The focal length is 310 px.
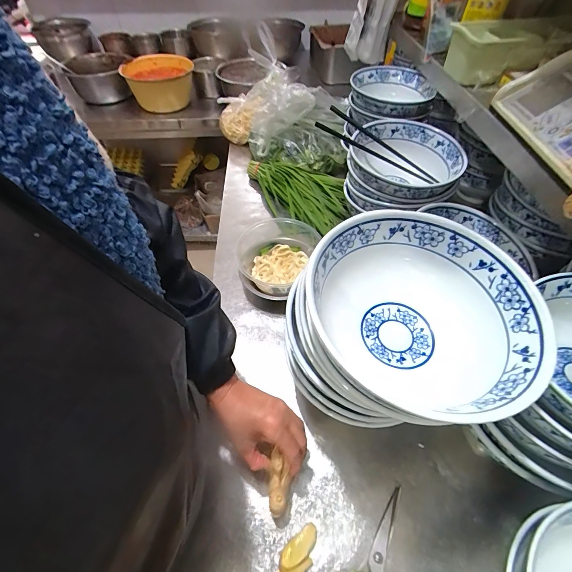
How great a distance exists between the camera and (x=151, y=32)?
1.615 m

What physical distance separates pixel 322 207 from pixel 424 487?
561 mm

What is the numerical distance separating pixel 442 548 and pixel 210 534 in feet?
0.938

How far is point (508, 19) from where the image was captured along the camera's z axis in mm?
482

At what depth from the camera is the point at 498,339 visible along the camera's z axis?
0.981 ft

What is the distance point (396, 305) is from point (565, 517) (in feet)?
0.823

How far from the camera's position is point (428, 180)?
1.943ft

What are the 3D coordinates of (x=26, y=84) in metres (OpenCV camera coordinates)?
(-0.118, -0.092, 0.141)

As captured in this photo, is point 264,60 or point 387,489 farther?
point 264,60

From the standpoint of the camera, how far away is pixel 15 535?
0.119 meters

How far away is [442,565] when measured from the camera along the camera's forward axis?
366 millimetres

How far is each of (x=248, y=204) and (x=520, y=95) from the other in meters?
0.589

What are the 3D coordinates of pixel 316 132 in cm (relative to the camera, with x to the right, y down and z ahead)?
(8.5, -43.3, 87.3)

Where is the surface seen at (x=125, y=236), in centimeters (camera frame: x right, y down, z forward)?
(-9.3, -2.8, 17.8)

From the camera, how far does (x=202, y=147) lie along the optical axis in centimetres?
175.6

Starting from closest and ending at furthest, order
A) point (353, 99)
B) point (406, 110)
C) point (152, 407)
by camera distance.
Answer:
point (152, 407), point (406, 110), point (353, 99)

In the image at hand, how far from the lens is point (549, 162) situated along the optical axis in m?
0.323

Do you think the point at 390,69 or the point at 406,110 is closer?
the point at 406,110

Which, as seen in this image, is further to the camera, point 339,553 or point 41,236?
point 339,553

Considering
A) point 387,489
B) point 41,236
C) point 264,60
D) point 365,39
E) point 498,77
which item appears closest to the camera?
point 41,236

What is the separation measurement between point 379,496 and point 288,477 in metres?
0.127

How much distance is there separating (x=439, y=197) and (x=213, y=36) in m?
1.573

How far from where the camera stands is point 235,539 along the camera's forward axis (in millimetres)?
388
